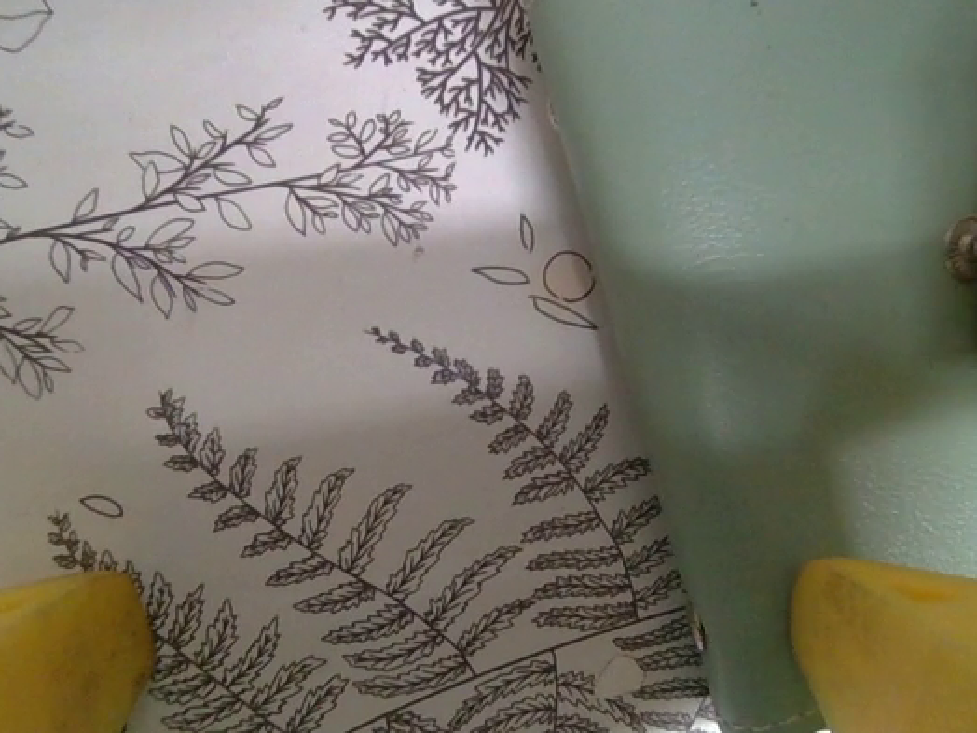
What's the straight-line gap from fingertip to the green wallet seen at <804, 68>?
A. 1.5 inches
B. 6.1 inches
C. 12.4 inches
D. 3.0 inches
D
